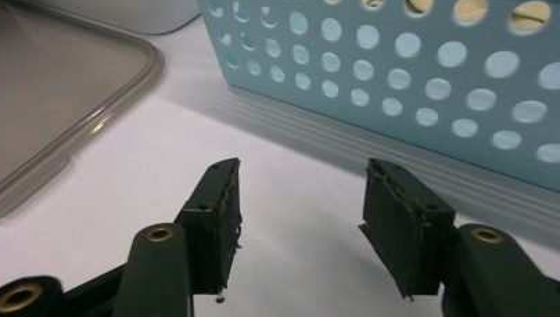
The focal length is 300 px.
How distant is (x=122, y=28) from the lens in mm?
250

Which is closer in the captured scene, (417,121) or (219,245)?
(219,245)

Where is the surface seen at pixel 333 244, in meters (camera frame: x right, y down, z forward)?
(0.022, 0.035, 0.122)

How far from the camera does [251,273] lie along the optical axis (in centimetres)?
11.8

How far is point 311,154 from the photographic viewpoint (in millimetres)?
152

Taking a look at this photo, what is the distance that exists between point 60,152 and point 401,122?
0.182 metres

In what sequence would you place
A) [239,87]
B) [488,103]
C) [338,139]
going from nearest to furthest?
[488,103] < [338,139] < [239,87]

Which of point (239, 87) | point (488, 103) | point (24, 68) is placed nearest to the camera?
point (488, 103)

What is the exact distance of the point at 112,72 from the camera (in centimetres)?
21.0

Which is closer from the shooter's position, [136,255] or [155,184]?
[136,255]

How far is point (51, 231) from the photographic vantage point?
5.44 inches

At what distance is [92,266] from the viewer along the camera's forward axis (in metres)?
0.125

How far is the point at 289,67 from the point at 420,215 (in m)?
0.104

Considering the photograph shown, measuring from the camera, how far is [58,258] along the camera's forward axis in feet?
0.424

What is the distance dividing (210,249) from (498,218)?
116 mm

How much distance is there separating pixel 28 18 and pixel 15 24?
1.2 cm

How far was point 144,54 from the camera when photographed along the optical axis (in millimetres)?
219

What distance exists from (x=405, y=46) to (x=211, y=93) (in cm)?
11.8

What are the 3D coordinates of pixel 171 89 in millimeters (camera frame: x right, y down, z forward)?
(-71, -45, 195)

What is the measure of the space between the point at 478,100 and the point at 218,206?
102 millimetres

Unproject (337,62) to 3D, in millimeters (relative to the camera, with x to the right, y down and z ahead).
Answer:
(25, -42, 132)

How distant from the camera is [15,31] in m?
0.266

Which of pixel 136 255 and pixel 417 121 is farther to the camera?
pixel 417 121
